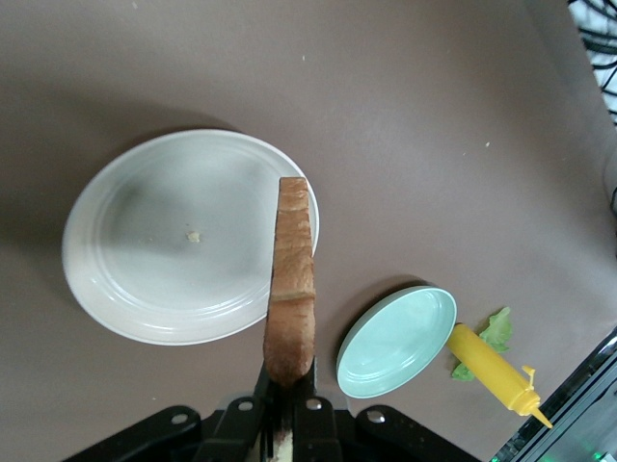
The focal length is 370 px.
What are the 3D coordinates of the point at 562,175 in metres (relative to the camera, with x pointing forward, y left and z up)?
(0.553, -0.374, 0.089)

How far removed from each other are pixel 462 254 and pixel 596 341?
94.3 cm

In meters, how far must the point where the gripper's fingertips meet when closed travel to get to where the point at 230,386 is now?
0.317

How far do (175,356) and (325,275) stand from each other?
179 mm

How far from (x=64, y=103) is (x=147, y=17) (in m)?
0.076

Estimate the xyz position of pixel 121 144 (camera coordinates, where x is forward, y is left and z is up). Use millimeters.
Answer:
(261, 133, 64)

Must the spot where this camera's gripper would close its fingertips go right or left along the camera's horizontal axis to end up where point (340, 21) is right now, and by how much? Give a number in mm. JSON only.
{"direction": "right", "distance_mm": 33}

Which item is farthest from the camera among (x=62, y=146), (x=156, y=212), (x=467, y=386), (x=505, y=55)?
(x=467, y=386)

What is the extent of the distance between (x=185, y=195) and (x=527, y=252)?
0.574m

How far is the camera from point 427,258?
0.499m

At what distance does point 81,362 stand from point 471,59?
467 mm

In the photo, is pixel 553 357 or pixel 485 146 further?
pixel 553 357

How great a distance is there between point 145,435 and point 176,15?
24.4 centimetres

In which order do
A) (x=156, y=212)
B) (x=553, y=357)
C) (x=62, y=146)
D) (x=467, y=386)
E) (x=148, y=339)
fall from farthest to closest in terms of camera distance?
(x=553, y=357) > (x=467, y=386) > (x=148, y=339) > (x=156, y=212) > (x=62, y=146)

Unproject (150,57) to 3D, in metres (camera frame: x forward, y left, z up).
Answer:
(0.244, 0.106, 0.117)

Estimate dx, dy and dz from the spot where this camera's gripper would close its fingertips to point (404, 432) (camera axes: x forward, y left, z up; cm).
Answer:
(-6.2, -3.6, 0.8)

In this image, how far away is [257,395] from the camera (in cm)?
12.7

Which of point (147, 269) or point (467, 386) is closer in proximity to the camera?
point (147, 269)

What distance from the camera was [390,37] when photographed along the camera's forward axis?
315 mm

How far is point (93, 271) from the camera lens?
28.2 centimetres

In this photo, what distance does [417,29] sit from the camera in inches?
12.72

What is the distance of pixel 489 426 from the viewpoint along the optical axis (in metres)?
1.057

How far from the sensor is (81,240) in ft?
0.872

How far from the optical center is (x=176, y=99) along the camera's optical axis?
0.865 feet

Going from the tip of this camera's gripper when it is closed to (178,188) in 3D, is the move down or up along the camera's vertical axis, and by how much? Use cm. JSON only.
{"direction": "up", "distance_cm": 9.9}

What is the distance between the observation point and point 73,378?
338 millimetres

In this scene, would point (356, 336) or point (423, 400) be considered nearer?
point (356, 336)
